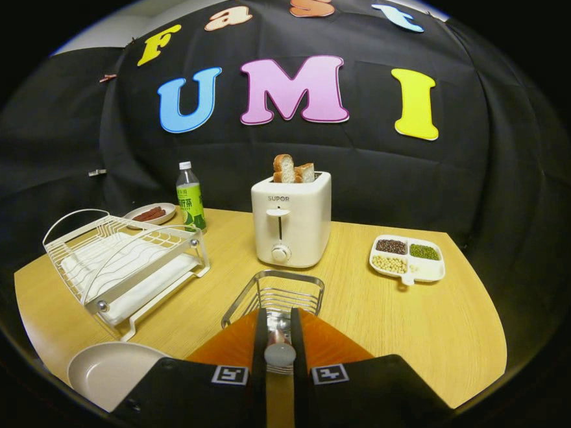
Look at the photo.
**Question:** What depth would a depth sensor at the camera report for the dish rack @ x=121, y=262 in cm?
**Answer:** 35.8

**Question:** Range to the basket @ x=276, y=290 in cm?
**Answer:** 31.8

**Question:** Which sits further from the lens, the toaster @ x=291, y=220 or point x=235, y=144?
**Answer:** point x=235, y=144

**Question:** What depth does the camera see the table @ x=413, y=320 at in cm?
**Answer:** 21.8

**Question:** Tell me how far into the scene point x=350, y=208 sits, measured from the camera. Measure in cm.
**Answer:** 68.2

